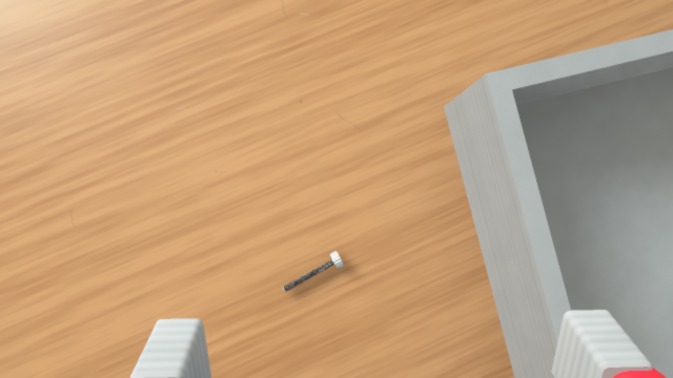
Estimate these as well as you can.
Along the camera's viewing axis, the bolt at pixel (x=317, y=271) is 203 millimetres out.
The depth of point (x=43, y=343) is 199 millimetres.
Judging by eye, point (x=593, y=282) is 211 millimetres from the camera.
Judging by eye, point (x=402, y=232) is 210 millimetres from the camera.
Measured point to point, point (x=402, y=232) and the bolt at pixel (x=317, y=271) are 40 millimetres apart.
Out of point (x=532, y=366) and point (x=569, y=32), closest to the camera is point (x=532, y=366).
The camera is separated from point (x=181, y=184) by 206 millimetres.
